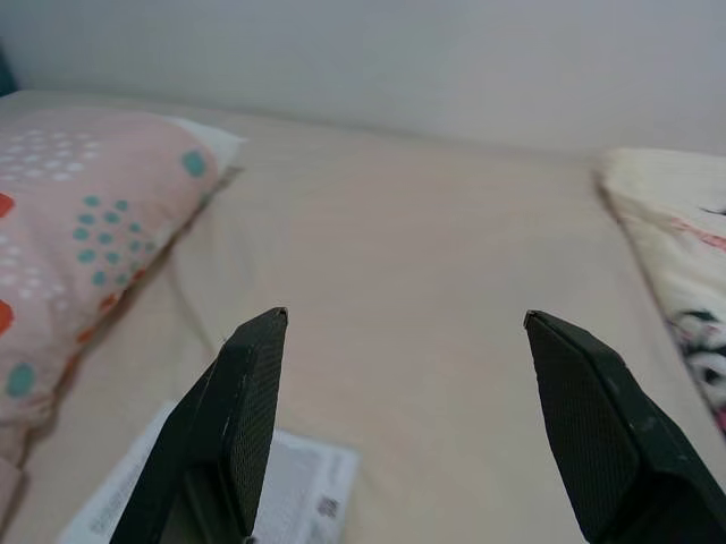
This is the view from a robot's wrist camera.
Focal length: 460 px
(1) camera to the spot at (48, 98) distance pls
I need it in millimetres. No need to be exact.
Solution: Approximately 952 mm.
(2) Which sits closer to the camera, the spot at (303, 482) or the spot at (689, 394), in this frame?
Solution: The spot at (303, 482).
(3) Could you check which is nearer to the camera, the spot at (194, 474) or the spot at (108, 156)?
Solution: The spot at (194, 474).
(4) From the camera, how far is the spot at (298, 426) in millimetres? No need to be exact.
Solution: Approximately 440 mm.
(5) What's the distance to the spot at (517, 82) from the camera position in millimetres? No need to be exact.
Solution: Approximately 844 mm.
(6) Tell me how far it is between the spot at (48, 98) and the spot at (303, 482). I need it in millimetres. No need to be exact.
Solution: Approximately 978 mm.
